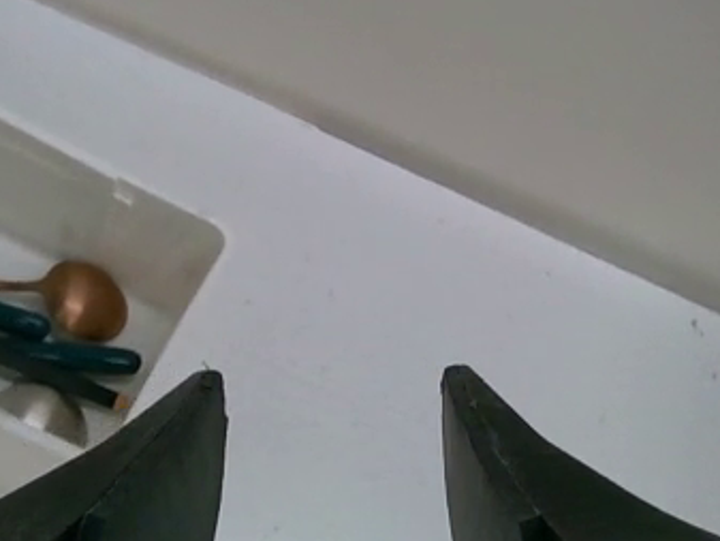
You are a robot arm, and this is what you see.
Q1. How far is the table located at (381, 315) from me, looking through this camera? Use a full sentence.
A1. Relative to the camera, the table located at (381, 315) sits at a depth of 55.0 centimeters.

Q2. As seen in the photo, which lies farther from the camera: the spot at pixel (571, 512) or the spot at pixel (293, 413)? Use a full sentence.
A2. Of the pair the spot at pixel (571, 512) and the spot at pixel (293, 413), the one farther out is the spot at pixel (293, 413).

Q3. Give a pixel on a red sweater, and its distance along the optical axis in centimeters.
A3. No red sweater in view, so I can't say.

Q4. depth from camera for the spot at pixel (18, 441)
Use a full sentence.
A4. The depth at the spot at pixel (18, 441) is 34.4 centimeters.

